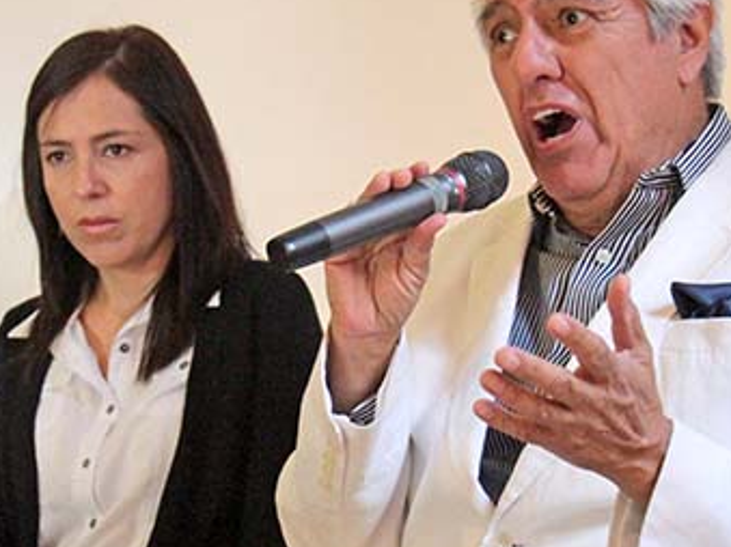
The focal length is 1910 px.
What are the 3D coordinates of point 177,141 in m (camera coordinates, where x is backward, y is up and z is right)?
(-2.23, 0.16, -0.22)

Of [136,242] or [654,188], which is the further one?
[136,242]

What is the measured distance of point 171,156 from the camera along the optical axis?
2.22 m

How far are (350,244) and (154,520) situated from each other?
635 mm

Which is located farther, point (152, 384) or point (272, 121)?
point (272, 121)

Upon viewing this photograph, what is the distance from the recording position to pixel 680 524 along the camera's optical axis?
140 cm

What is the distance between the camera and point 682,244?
5.52 feet

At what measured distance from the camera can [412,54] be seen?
2590mm

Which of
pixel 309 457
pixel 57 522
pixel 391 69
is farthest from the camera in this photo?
pixel 391 69

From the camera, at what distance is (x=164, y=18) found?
2772 millimetres

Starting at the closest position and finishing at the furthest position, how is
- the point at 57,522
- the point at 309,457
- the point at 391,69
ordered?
the point at 309,457 < the point at 57,522 < the point at 391,69

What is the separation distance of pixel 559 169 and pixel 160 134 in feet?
2.00

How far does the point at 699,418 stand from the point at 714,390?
0.03m

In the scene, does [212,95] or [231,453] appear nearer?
[231,453]

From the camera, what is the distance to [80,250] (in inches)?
87.3

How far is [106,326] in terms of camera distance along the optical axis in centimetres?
223

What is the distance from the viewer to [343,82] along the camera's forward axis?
2634 mm

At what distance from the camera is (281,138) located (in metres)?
2.67

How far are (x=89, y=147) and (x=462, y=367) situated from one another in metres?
0.63

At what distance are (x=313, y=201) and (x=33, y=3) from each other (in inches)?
22.5

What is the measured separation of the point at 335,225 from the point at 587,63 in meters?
0.38

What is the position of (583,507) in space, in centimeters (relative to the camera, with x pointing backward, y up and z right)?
(-161, -20, 18)

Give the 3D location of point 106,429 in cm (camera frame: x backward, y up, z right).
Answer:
(-213, -18, -29)
